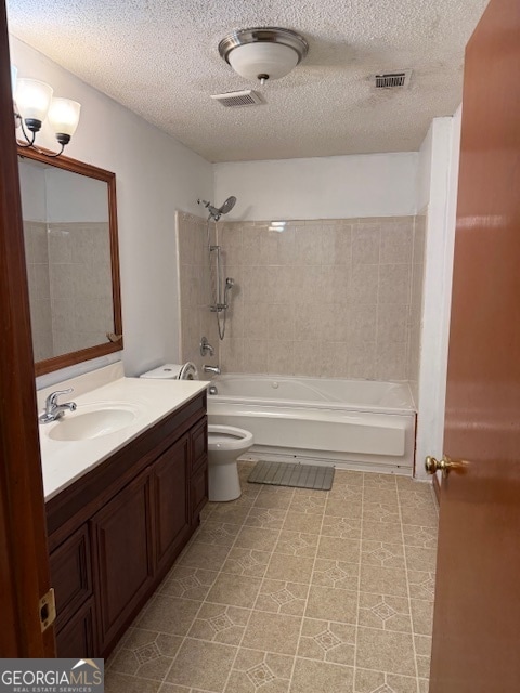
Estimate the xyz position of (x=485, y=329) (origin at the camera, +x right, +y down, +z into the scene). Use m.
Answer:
(0.44, -0.03, 0.93)

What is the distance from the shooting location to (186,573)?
91.7 inches

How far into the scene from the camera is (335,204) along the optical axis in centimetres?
403

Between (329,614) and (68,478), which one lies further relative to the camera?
(329,614)

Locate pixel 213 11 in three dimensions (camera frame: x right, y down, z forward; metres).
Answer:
(-0.16, -1.19, 1.69)

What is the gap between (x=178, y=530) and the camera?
7.69 feet

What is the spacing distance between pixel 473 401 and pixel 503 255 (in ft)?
1.08

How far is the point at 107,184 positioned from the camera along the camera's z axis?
8.30 ft

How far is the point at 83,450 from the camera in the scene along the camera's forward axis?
5.48 feet

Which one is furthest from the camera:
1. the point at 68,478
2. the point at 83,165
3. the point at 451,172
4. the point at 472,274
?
the point at 451,172

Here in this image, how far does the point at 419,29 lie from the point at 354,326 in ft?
8.41

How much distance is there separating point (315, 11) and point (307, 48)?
274 mm

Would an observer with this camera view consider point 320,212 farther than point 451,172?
Yes

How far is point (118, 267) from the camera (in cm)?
263

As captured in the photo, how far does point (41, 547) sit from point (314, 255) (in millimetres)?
3668

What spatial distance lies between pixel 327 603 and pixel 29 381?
1.91m

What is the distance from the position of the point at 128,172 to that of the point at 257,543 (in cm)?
220

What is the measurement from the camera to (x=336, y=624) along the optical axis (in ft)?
6.52

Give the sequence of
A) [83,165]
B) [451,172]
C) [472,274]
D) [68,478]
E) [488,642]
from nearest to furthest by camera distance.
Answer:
[488,642] → [472,274] → [68,478] → [83,165] → [451,172]

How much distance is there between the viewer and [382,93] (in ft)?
8.21

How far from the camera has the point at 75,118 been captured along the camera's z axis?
2.03m

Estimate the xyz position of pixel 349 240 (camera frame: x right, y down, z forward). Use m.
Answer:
(0.76, -0.90, 4.05)

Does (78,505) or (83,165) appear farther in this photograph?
(83,165)
